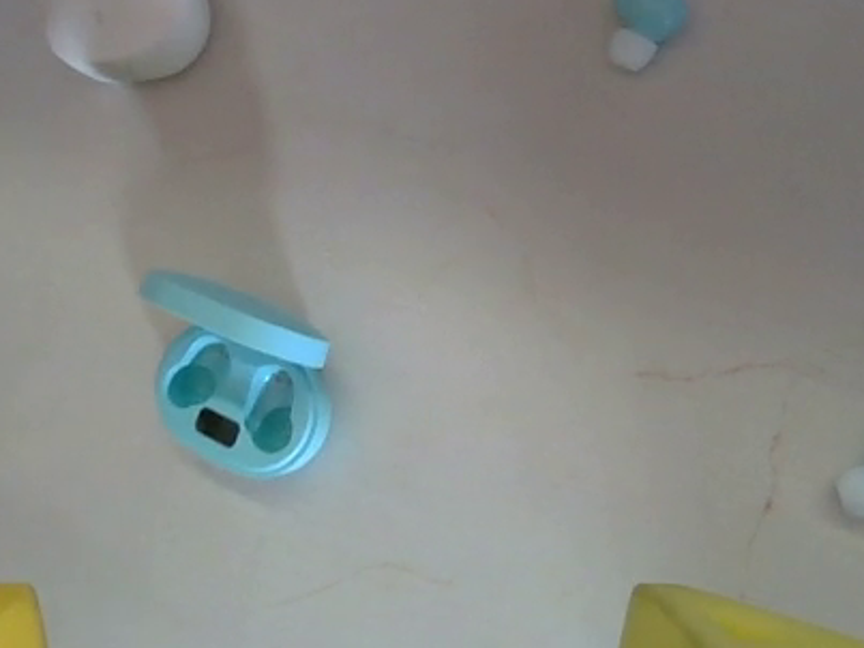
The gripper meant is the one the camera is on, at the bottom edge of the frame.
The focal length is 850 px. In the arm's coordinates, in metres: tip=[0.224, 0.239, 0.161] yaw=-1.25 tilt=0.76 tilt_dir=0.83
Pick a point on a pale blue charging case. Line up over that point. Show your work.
Pale blue charging case: pixel (243, 400)
Where the gripper would land: (559, 542)
Gap right in the image: about -0.088 m
Gap up in the image: about 0.039 m
Image right, in the arm's axes = (cos(yaw), sin(yaw)) = (cos(-1.25), sin(-1.25)) = (0.315, -0.949)
Image up, in the arm's axes = (-sin(yaw), cos(yaw)) = (0.949, 0.315)
Move = gap right * image right + gap up * image up = -0.088 * (0.315, -0.949) + 0.039 * (0.949, 0.315) = (0.009, 0.096) m
Goal = tip + move = (0.224, 0.239) + (0.009, 0.096) = (0.233, 0.335) m
Distance to move = sqrt(0.009^2 + 0.096^2) = 0.096 m
Lined up already (within 0.02 m)? 0.096 >= 0.02, so no
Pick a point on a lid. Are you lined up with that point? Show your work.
Lid: pixel (228, 314)
Where the gripper would land: (559, 542)
Gap right in the image: about -0.072 m
Gap up in the image: about 0.058 m
Image right, in the arm's axes = (cos(yaw), sin(yaw)) = (cos(-1.25), sin(-1.25)) = (0.315, -0.949)
Image up, in the arm's axes = (-sin(yaw), cos(yaw)) = (0.949, 0.315)
Move = gap right * image right + gap up * image up = -0.072 * (0.315, -0.949) + 0.058 * (0.949, 0.315) = (0.032, 0.087) m
Goal = tip + move = (0.224, 0.239) + (0.032, 0.087) = (0.256, 0.326) m
Distance to move = sqrt(0.032^2 + 0.087^2) = 0.093 m
Lined up (within 0.02 m)? 0.093 >= 0.02, so no
